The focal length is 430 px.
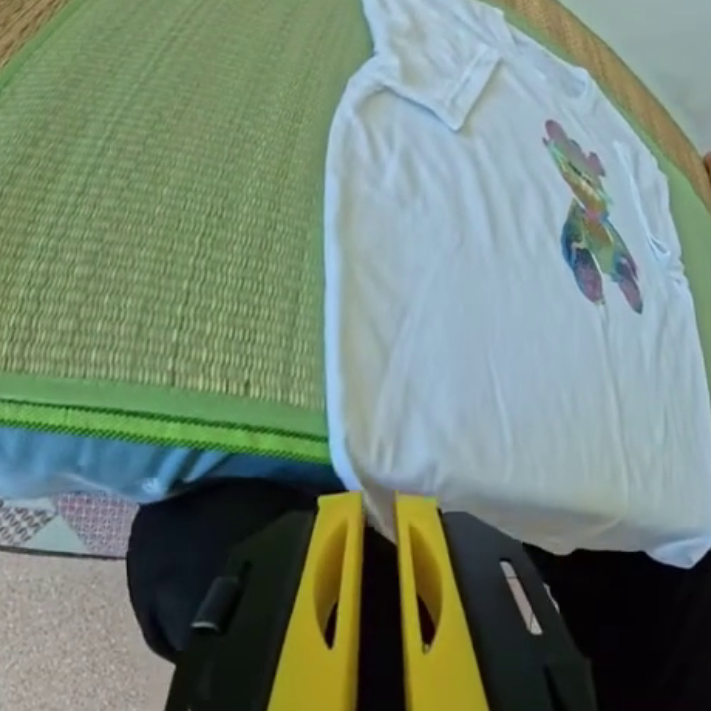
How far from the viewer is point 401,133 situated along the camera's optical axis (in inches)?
16.64

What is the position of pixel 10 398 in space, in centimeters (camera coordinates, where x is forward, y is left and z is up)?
(21.5, 20.4, -0.7)

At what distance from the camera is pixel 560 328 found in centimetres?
44.4

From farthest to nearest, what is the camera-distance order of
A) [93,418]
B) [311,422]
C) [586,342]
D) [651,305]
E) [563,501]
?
[651,305] → [586,342] → [563,501] → [311,422] → [93,418]

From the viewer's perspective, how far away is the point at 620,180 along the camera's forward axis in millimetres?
665

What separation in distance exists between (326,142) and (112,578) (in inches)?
34.43

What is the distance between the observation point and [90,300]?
254 mm

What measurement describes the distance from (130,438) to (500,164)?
1.538 feet

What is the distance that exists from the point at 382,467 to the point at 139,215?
0.25 m

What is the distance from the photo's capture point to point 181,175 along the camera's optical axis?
313 mm

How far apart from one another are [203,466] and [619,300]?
1.775 feet

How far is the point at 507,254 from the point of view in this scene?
43.6cm

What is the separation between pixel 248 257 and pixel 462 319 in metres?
0.18

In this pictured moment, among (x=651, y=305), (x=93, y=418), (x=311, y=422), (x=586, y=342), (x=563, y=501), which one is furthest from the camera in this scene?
(x=651, y=305)

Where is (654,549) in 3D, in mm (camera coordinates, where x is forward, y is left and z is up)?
(496, -445, -249)

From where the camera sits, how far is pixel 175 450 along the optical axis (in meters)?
0.26

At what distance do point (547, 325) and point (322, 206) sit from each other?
0.819 ft

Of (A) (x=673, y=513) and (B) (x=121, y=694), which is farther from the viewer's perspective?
(B) (x=121, y=694)

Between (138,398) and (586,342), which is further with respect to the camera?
(586,342)

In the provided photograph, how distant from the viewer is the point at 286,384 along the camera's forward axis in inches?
11.29

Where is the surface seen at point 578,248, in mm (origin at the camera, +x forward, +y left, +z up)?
(517, -273, 153)

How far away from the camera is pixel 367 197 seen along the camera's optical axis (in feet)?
1.23

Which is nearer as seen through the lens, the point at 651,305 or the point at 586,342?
the point at 586,342
